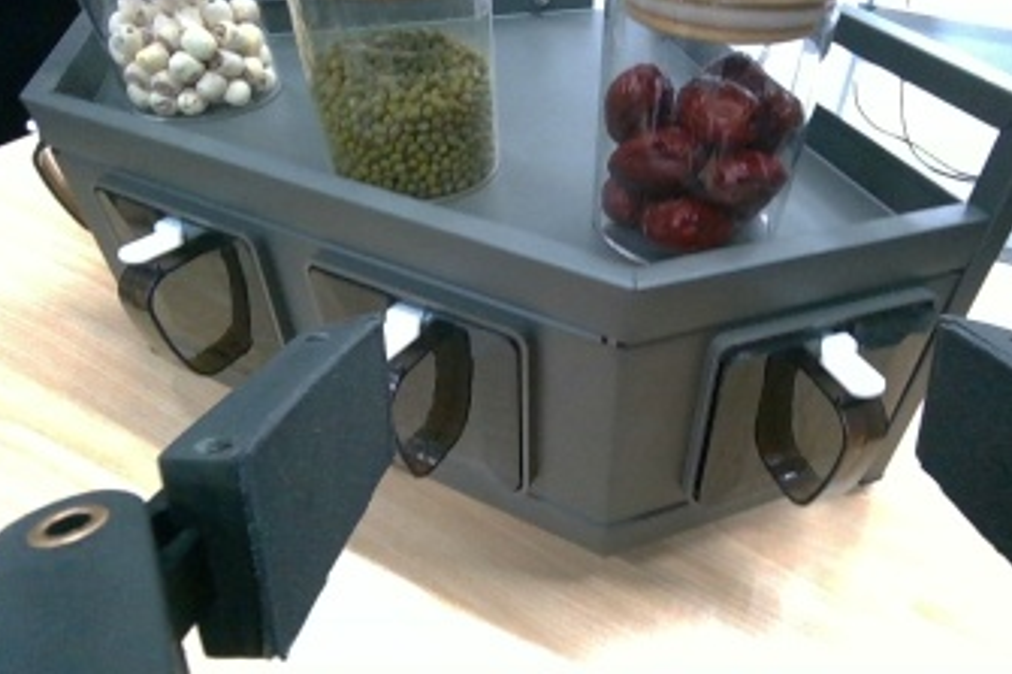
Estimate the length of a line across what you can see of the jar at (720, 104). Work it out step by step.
Real size ≈ 5.9 cm
Edges: (599, 97), (807, 109)
Apparent size = √((807 − 599)² + (109 − 97)²) = 208 px
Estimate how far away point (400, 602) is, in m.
0.257
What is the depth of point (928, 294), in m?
0.215
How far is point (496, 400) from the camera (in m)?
0.215
